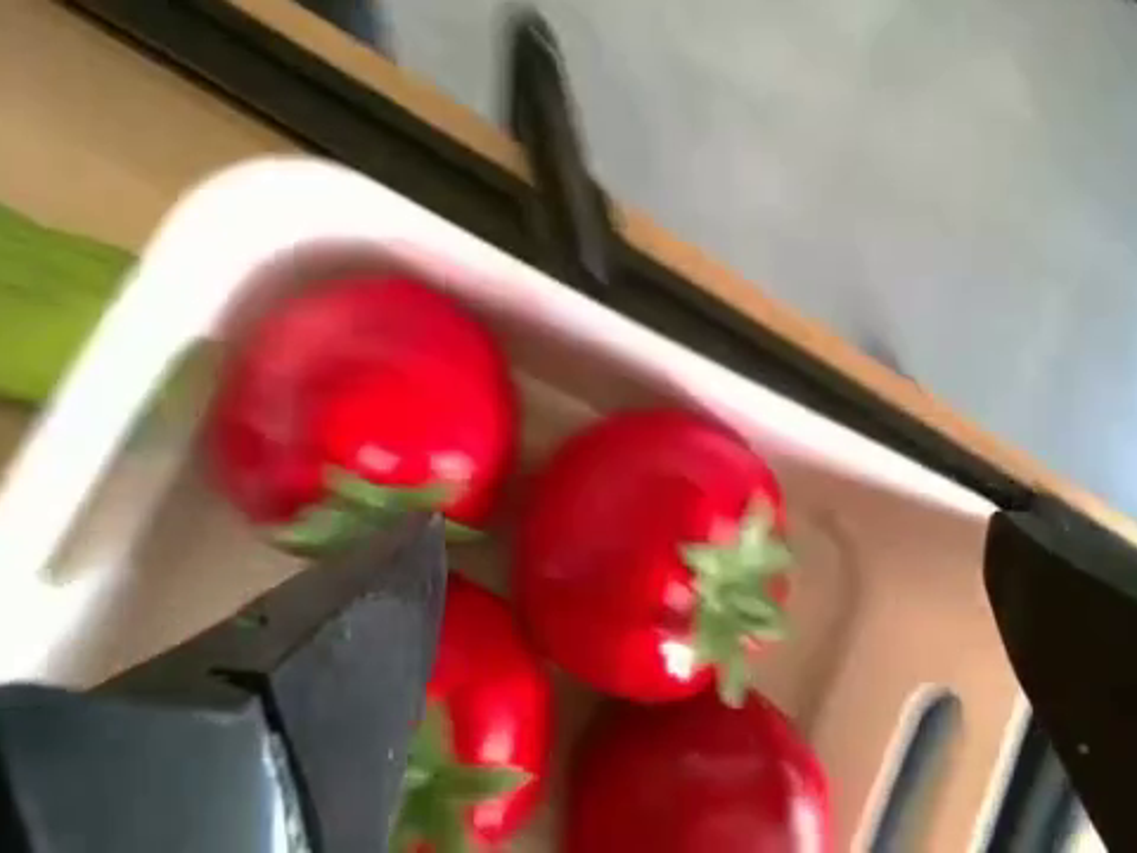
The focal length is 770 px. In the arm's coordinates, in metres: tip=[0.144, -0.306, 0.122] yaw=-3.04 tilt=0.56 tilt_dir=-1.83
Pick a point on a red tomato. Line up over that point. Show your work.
Red tomato: at (650, 560)
Spot straight below the gripper: (638, 555)
Error right in the image: about 0.003 m
Error up in the image: about -0.001 m
Image right, in the arm's axes = (cos(yaw), sin(yaw)) = (cos(-3.04), sin(-3.04)) = (-0.995, -0.101)
Image up, in the arm's axes = (-sin(yaw), cos(yaw)) = (0.101, -0.995)
Move = error right * image right + error up * image up = 0.003 * (-0.995, -0.101) + (-0.001) * (0.101, -0.995) = (-0.003, 0.001) m
Goal = tip + move = (0.144, -0.306) + (-0.003, 0.001) = (0.141, -0.305) m
Length of the move = sqrt((-0.003)^2 + 0.001^2) = 0.003 m
Lined up before the move (within 0.02 m)? 0.003 < 0.02, so yes
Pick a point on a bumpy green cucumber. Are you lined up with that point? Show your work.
Bumpy green cucumber: at (8, 283)
Spot straight below the gripper: (638, 555)
Error right in the image: about -0.139 m
Error up in the image: about 0.059 m
Image right, in the arm's axes = (cos(yaw), sin(yaw)) = (cos(-3.04), sin(-3.04)) = (-0.995, -0.101)
Image up, in the arm's axes = (-sin(yaw), cos(yaw)) = (0.101, -0.995)
Move = error right * image right + error up * image up = -0.139 * (-0.995, -0.101) + 0.059 * (0.101, -0.995) = (0.144, -0.045) m
Goal = tip + move = (0.144, -0.306) + (0.144, -0.045) = (0.288, -0.351) m
Length of the move = sqrt(0.144^2 + (-0.045)^2) = 0.151 m
Lined up (within 0.02 m)? 0.151 >= 0.02, so no
